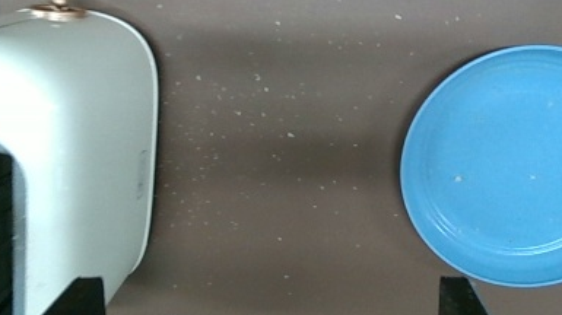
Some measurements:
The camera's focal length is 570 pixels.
If the gripper needs to reach the toaster, does it go right or left from the camera's viewpoint?
left
For someone facing the lens head-on, which arm, left or right, would have to reach across their body to touch the toaster?
left
